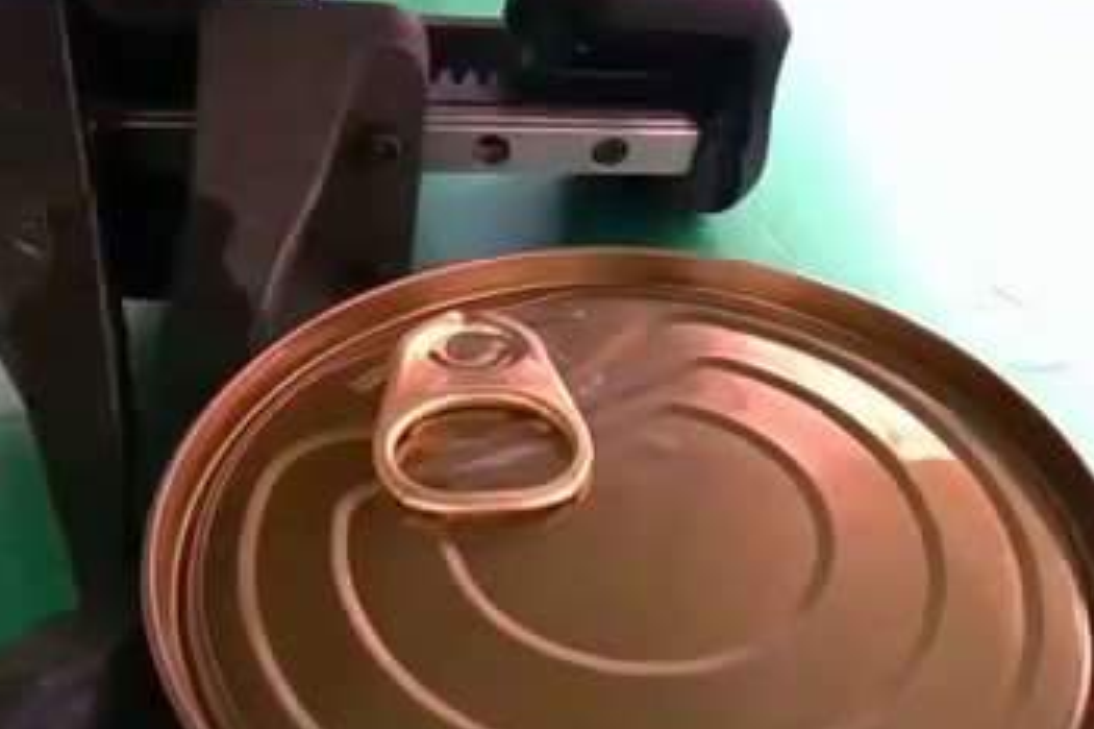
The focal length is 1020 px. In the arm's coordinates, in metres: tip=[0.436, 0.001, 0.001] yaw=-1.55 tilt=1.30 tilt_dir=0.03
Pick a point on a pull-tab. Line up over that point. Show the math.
Pull-tab: at (479, 423)
Going straight down, the gripper lands at: (643, 598)
Gap right in the picture ≈ -0.016 m
Gap up in the picture ≈ 0.001 m
Picture right, in the arm's axes = (cos(yaw), sin(yaw)) = (cos(-1.55), sin(-1.55)) = (0.021, -1.000)
Picture up, in the arm's axes = (-sin(yaw), cos(yaw)) = (1.000, 0.021)
Move = gap right × picture right + gap up × picture up = -0.016 × (0.021, -1.000) + 0.001 × (1.000, 0.021) = (0.001, 0.016) m
New position = tip + move = (0.436, 0.001) + (0.001, 0.016) = (0.437, 0.017) m
Length of the move = √(0.001² + 0.016²) = 0.016 m
Lined up before moving (within 0.02 m)? 0.016 < 0.02, so yes
